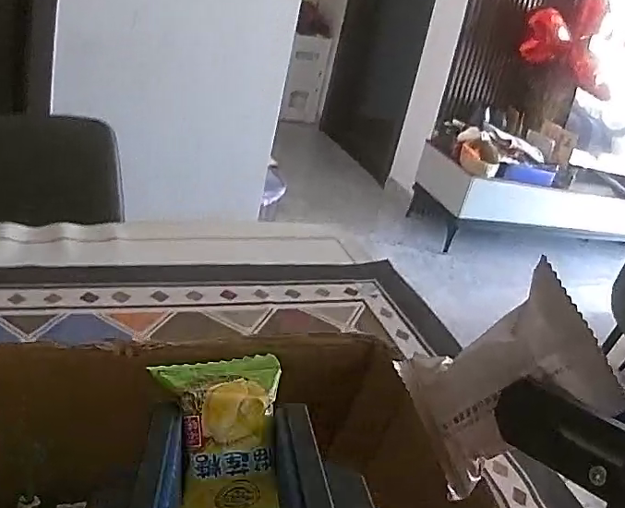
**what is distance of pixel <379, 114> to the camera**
about 3218 millimeters

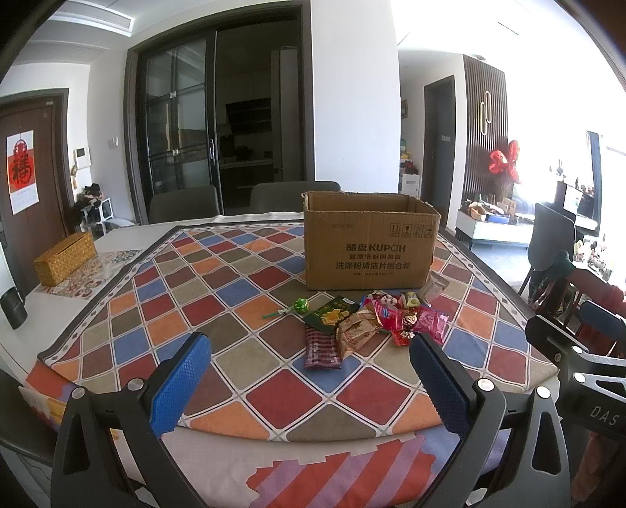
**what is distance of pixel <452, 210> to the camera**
about 2547 millimeters

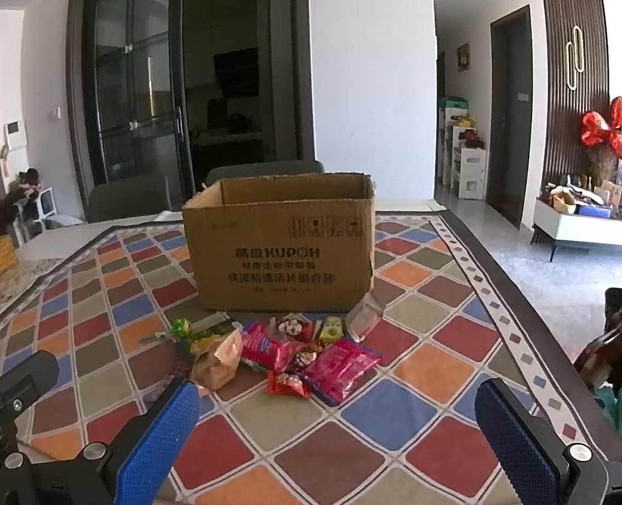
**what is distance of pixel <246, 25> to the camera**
about 2878 millimeters

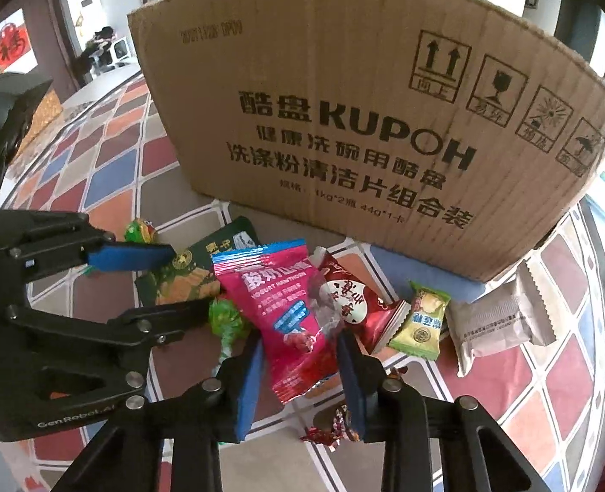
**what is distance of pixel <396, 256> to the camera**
about 161 millimeters

